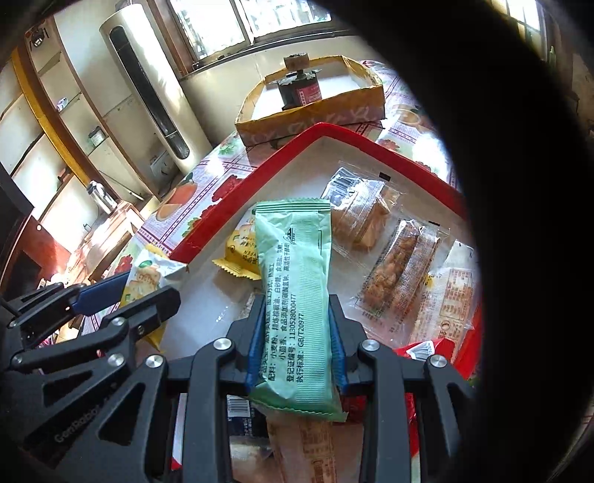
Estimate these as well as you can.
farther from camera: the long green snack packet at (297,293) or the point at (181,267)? point at (181,267)
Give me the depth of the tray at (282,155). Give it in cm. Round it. 18
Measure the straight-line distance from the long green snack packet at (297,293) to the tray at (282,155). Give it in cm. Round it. 12
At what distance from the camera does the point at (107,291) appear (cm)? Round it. 11
